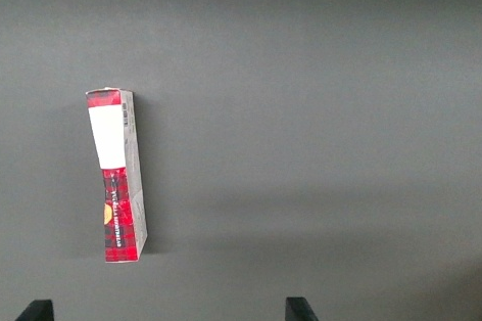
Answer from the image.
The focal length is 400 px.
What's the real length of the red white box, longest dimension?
I'd put the red white box at 21 cm.

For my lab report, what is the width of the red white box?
It measures about 5 cm.

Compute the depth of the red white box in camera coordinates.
It's roughly 43 cm from the lens.

